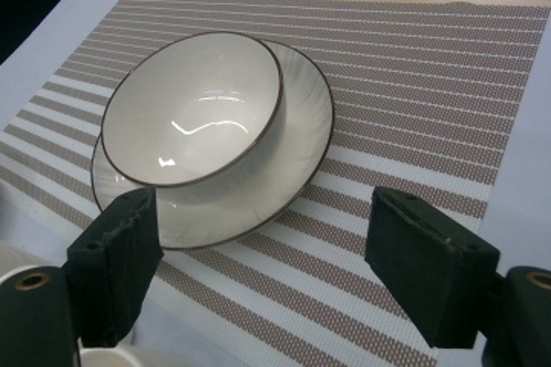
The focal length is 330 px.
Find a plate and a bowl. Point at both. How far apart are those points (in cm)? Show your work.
Plate: pixel (199, 224), depth ~ 22.6 cm
Bowl: pixel (195, 106), depth ~ 24.9 cm
Offset in the image plane ~ 8.6 cm
Depth offset = 24.9 - 22.6 = 2.3 cm
Straight-line distance = sqrt(offset in the image plane**2 + depth offset**2) = sqrt(8.6**2 + 2.3**2) = 8.9 cm
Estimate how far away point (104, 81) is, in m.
0.363
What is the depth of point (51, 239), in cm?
27.5
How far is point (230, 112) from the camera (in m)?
0.248
